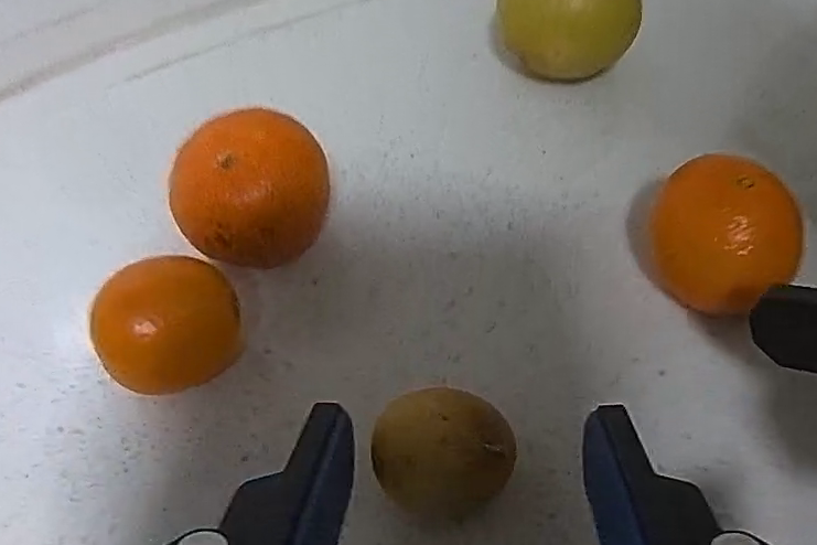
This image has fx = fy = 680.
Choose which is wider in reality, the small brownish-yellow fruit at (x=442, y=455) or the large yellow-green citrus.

the large yellow-green citrus

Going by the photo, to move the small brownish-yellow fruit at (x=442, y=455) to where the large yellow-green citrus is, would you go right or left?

right

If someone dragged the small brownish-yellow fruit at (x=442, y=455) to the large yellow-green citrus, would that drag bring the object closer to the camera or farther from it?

farther

